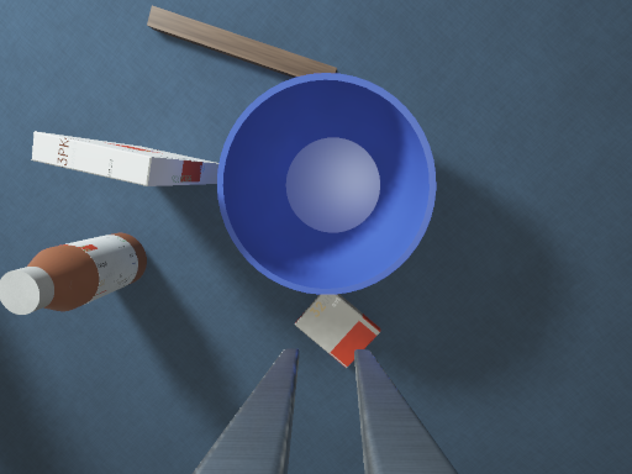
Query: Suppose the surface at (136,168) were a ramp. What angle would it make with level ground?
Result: 0°.
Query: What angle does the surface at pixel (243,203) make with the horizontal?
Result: 75°.
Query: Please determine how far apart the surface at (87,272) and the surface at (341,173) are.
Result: 8 inches.
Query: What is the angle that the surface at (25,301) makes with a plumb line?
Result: 90°.
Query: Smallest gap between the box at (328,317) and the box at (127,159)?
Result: 5 inches.
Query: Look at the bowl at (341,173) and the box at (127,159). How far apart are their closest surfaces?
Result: 1 inch.
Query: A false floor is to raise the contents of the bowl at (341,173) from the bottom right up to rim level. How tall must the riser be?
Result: 3 inches.
